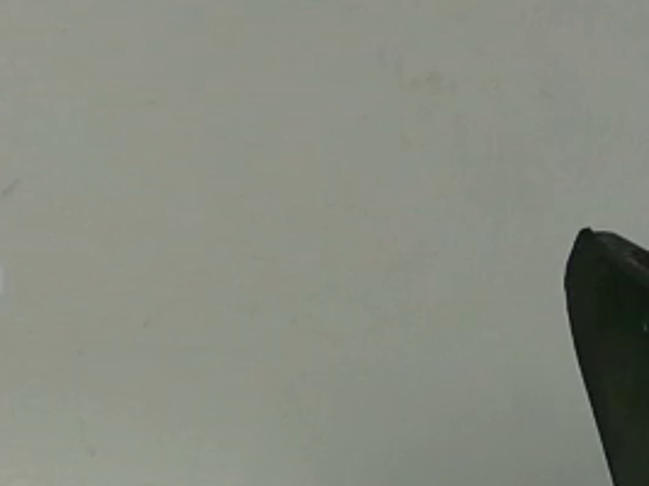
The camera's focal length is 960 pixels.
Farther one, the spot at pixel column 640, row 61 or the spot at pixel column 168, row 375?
The spot at pixel column 640, row 61, I'd say.
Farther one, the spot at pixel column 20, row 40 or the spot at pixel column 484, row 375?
The spot at pixel column 20, row 40, I'd say.
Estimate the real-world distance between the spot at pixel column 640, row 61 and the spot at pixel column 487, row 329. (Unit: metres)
About 0.202 m apart.
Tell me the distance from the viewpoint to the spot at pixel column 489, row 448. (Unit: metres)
Its depth is about 0.467 m.
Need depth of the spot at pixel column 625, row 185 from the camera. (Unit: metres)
Estimated at 0.533 m.
